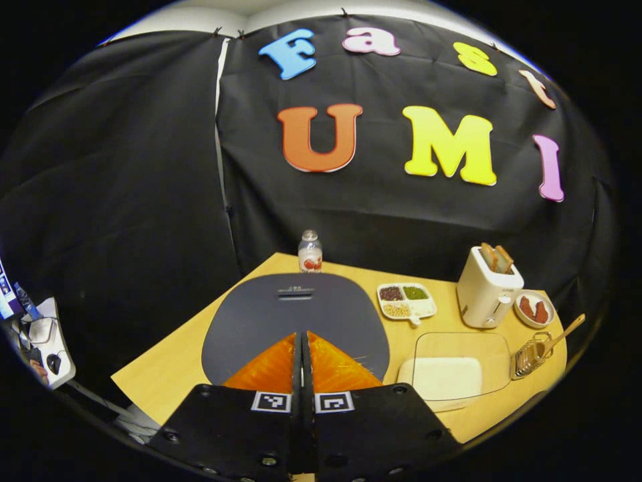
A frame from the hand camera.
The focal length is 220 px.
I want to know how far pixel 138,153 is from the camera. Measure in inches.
Looks like 18.7 in.

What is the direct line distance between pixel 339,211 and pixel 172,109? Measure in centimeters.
Just about 80.3 cm.

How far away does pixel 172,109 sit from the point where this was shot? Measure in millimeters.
Maybe 512 mm.

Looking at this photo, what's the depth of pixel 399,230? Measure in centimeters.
Roughly 68.3 cm from the viewpoint.

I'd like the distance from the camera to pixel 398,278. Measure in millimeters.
It's about 612 mm away.

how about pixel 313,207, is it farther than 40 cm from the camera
Yep.

